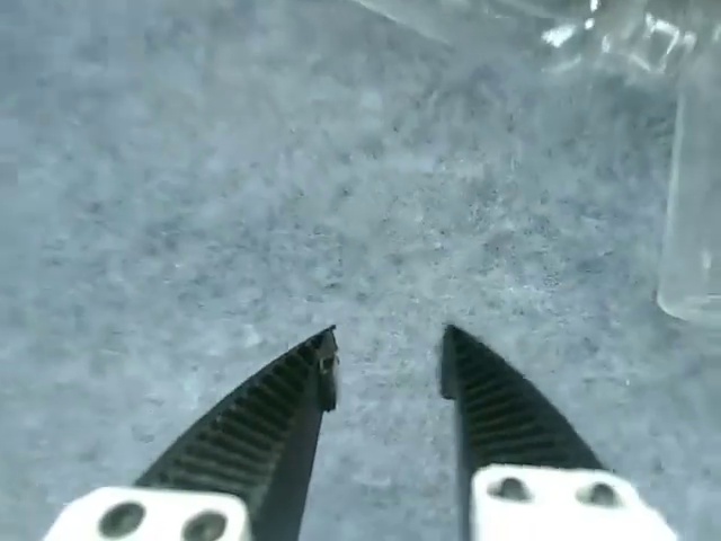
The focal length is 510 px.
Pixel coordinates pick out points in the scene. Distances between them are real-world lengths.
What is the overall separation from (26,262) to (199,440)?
138 millimetres

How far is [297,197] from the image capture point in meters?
0.17

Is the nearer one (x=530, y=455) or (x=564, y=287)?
(x=530, y=455)

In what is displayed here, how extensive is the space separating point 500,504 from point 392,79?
127 millimetres

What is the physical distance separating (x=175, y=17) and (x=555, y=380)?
0.17 meters

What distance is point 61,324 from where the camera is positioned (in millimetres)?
189

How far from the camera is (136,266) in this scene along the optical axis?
0.594 ft

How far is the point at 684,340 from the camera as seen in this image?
0.523 feet

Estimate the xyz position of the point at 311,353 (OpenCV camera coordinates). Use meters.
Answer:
(-0.012, 0.020, 0.121)

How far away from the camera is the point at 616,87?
0.491ft

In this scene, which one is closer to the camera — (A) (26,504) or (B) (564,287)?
(B) (564,287)

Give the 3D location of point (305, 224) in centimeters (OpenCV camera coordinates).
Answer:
(-1.8, -1.5, 17.0)

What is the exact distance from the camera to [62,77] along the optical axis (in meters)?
0.17

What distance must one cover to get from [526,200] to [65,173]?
6.17 inches

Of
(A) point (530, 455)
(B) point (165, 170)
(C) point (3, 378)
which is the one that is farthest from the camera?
(C) point (3, 378)

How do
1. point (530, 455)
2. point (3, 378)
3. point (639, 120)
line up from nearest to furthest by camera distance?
1. point (530, 455)
2. point (639, 120)
3. point (3, 378)

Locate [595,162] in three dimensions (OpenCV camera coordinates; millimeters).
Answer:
(71, -33, 154)

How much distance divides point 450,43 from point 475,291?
0.253ft

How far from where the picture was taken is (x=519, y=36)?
0.495ft

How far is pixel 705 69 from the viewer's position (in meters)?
0.14

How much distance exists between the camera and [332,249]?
0.17 meters

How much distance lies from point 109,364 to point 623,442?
0.18 m

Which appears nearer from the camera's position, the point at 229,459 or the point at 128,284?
the point at 229,459
